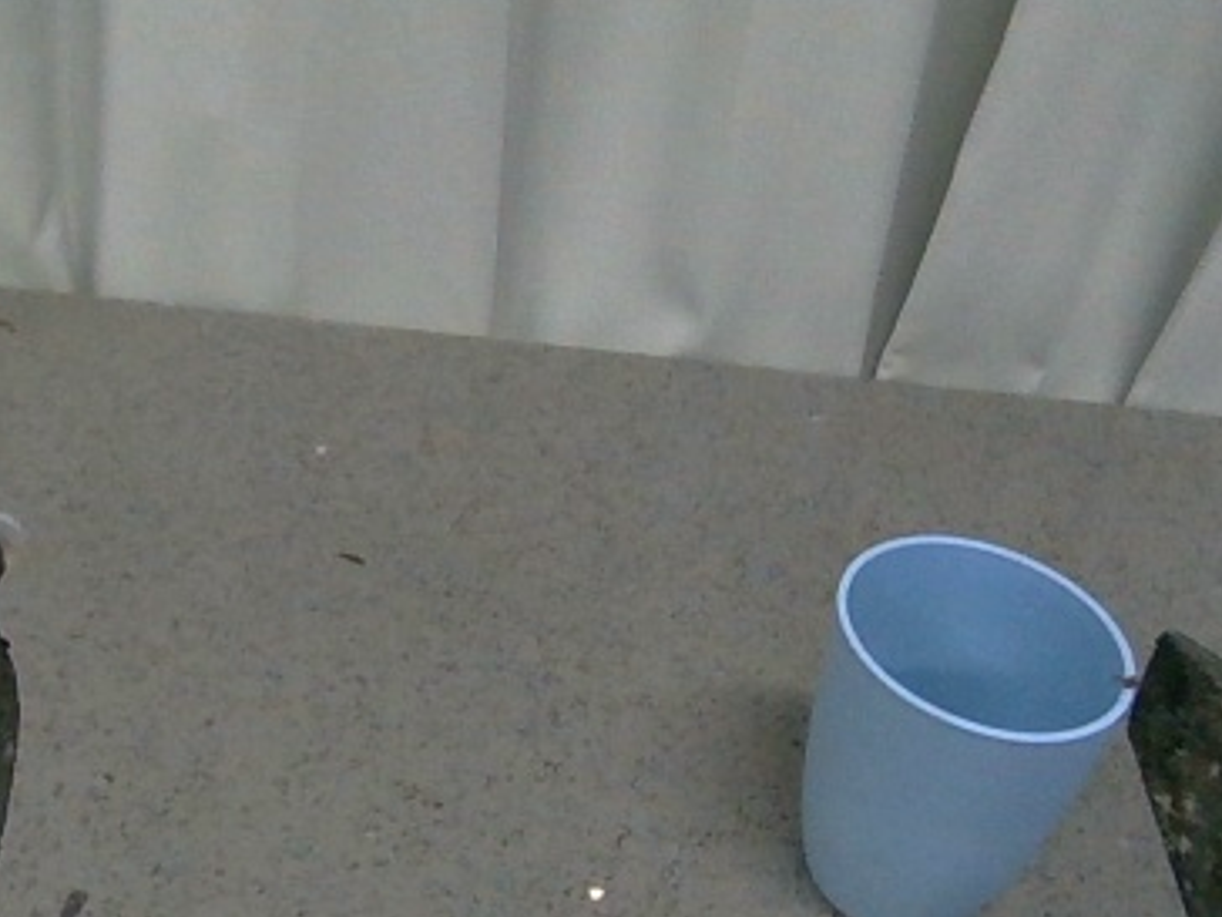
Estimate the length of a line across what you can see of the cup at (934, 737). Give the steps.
Actual size ≈ 7.1 cm
Endpoints: (815, 713), (1088, 770)
Size in pixels = √((1088 - 815)² + (770 - 713)²) = 279 px
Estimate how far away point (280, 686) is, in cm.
47.2
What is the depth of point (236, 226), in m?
0.665
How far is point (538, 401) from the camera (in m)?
0.632
